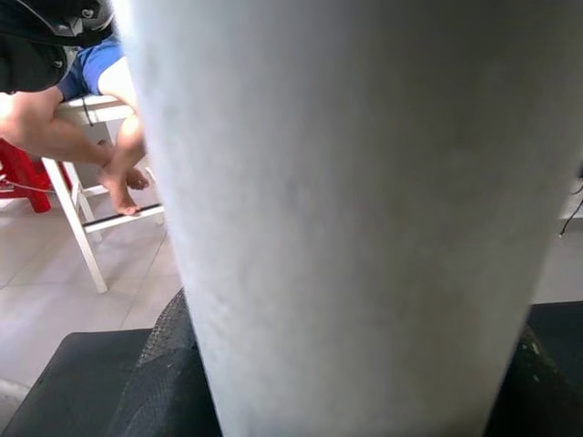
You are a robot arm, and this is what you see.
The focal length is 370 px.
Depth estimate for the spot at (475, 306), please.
Around 0.053 m

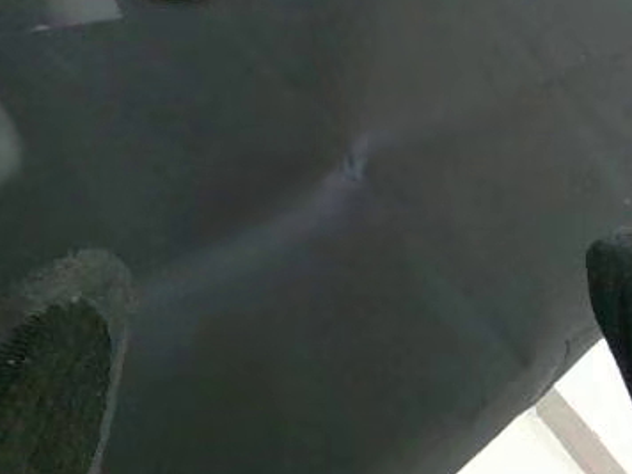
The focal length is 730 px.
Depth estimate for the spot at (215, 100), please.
Around 0.225 m

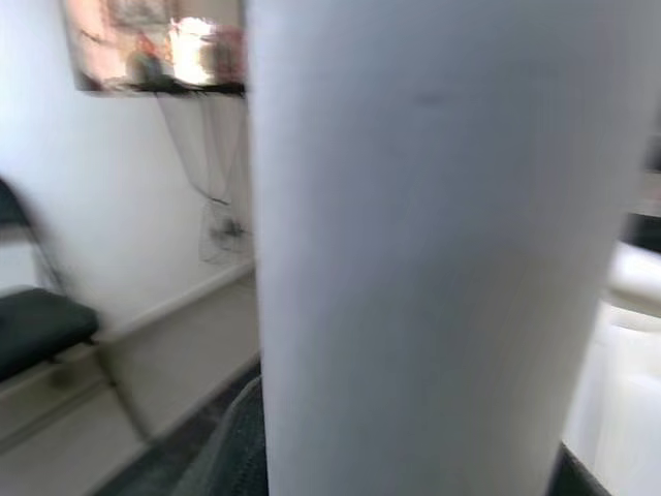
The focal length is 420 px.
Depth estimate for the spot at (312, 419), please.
Around 0.064 m

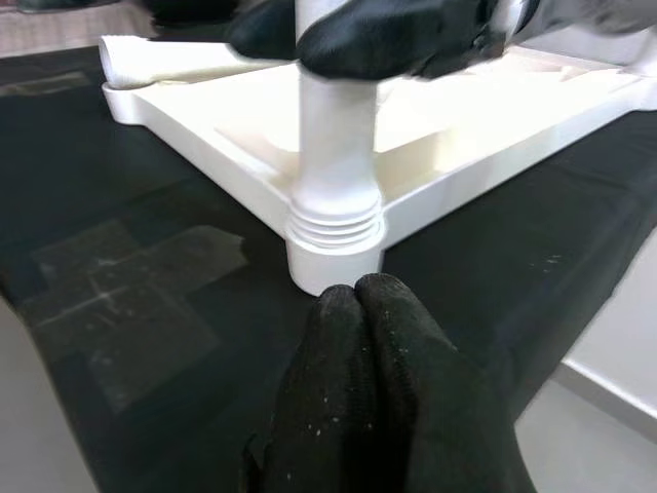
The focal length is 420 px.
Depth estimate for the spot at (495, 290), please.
Around 0.218 m

